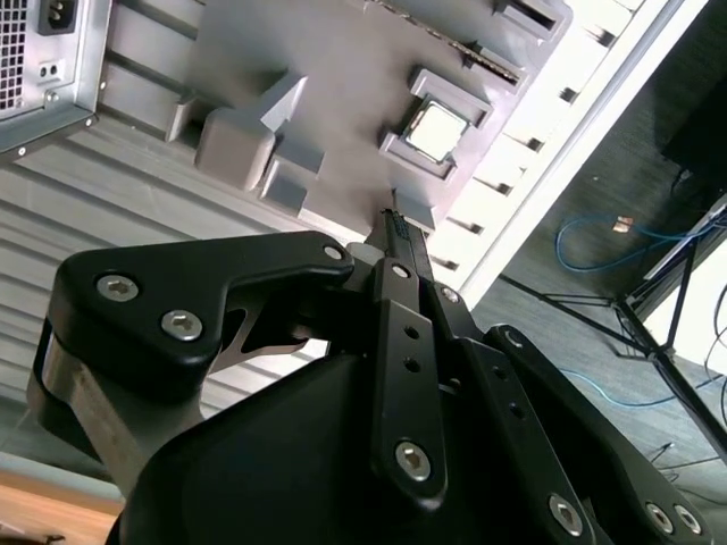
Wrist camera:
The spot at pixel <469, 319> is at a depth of 12.3 centimetres.
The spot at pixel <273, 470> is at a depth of 6.2 centimetres.
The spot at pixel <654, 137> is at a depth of 115.7 centimetres.
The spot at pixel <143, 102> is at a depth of 33.2 centimetres.
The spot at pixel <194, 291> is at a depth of 8.3 centimetres.
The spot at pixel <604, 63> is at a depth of 30.6 centimetres.
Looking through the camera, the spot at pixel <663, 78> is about 108.0 centimetres away.
